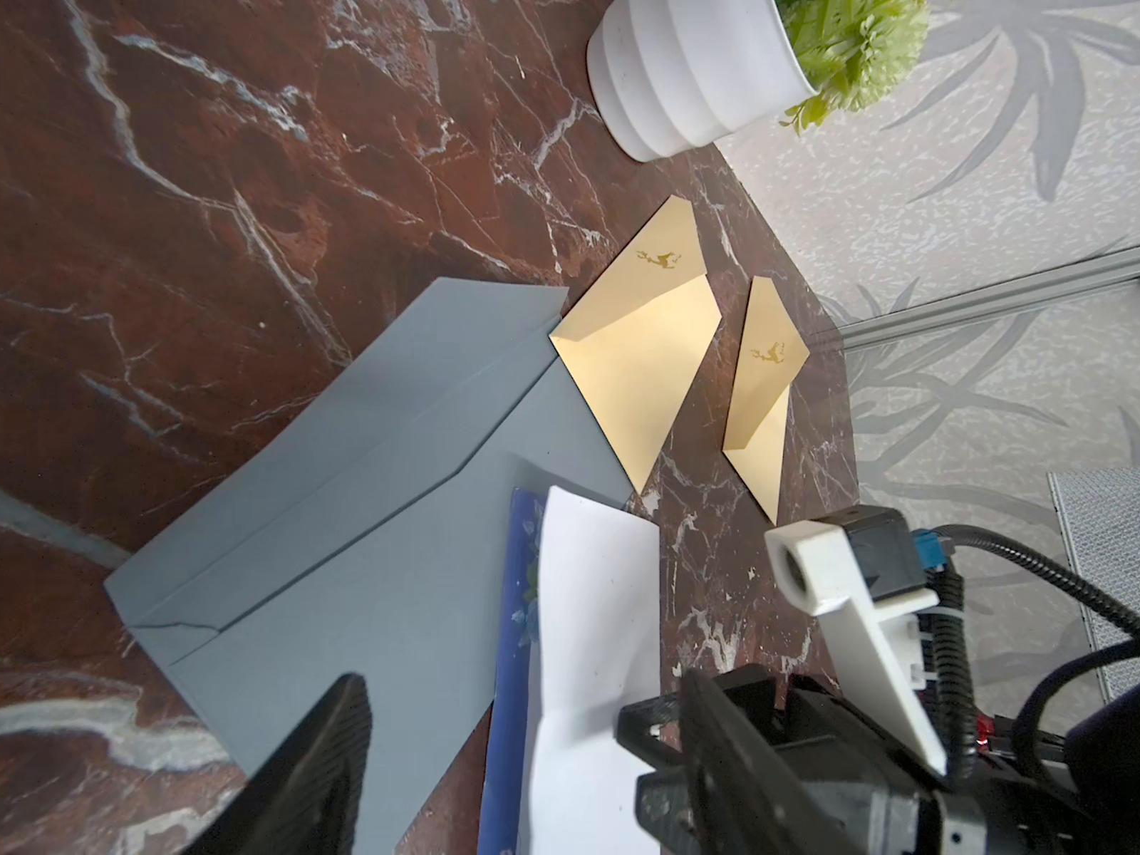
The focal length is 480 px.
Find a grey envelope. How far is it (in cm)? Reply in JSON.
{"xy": [330, 568], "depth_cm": 16.3}
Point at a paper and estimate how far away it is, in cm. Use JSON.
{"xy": [601, 547], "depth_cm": 26.1}
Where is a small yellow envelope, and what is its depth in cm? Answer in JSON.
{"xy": [772, 354], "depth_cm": 44.2}
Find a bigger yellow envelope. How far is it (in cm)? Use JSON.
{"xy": [635, 336], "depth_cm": 32.1}
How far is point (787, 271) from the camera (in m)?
0.611
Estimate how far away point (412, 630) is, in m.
0.180
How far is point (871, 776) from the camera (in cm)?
15.7
